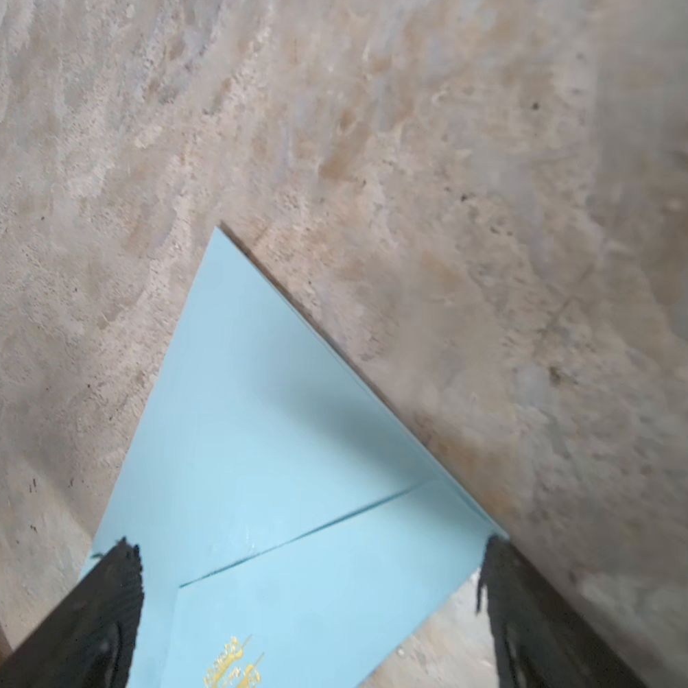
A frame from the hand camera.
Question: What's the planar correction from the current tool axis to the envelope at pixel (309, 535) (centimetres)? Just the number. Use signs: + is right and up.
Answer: [0.1, -2.3]

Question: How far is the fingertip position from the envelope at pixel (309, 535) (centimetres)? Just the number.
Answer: 3.5

